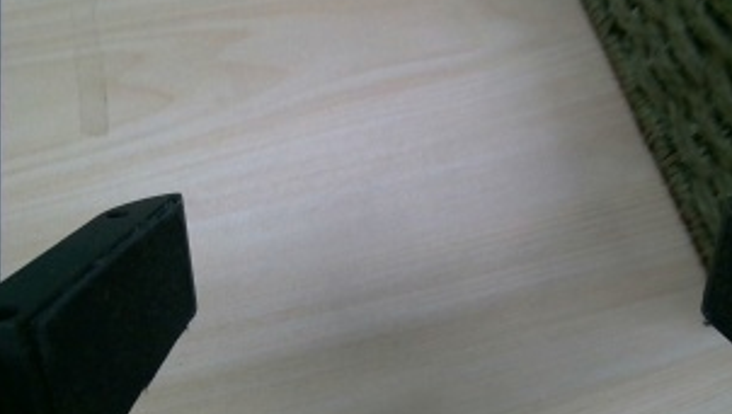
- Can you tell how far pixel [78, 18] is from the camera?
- 21.2 centimeters.
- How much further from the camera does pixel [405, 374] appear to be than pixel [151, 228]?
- 7.4 centimeters.
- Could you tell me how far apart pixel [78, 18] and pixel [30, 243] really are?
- 9.0 centimeters.
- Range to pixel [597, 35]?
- 19.6 centimeters.
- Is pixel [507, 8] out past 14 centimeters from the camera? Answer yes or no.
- Yes.
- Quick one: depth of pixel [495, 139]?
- 18.3 centimeters.
